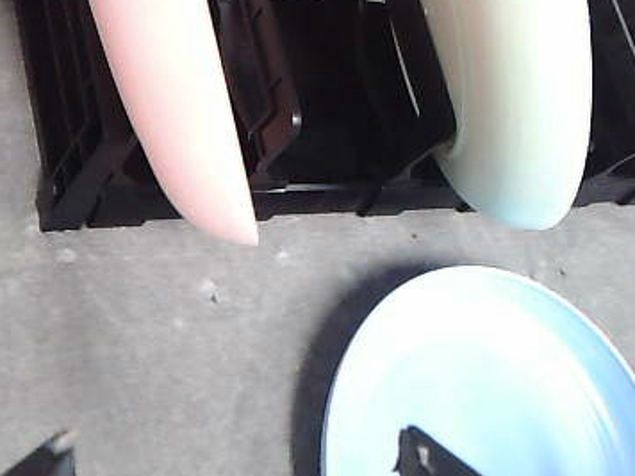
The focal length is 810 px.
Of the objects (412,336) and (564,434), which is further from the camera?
(564,434)

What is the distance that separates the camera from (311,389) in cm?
35.2

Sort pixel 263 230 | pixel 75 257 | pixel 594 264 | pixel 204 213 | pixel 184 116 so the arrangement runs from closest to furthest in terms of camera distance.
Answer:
pixel 184 116, pixel 204 213, pixel 75 257, pixel 263 230, pixel 594 264

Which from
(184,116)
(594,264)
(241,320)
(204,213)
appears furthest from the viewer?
(594,264)

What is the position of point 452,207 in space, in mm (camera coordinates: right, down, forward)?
(70, -16, 434)

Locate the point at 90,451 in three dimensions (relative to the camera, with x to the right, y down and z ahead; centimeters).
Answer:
(-8.4, 7.9, 29.1)

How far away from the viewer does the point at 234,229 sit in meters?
0.240

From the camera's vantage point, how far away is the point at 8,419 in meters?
0.279

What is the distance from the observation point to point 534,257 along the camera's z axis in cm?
45.9

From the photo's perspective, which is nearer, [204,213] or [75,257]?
[204,213]

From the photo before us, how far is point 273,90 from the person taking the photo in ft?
1.024

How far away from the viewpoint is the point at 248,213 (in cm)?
23.8

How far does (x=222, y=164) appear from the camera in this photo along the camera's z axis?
0.221 meters

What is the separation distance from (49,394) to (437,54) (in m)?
0.204

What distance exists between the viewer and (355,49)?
1.320 ft

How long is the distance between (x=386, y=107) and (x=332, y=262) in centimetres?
7.8

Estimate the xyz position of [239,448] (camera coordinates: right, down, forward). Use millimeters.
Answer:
(-31, 85, 323)

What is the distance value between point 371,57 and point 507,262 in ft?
0.441

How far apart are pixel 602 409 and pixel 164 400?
239 millimetres

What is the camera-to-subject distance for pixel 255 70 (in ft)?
1.090

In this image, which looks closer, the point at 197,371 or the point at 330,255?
the point at 197,371

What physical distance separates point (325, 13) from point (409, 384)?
187 mm

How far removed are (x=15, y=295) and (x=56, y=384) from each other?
37 millimetres
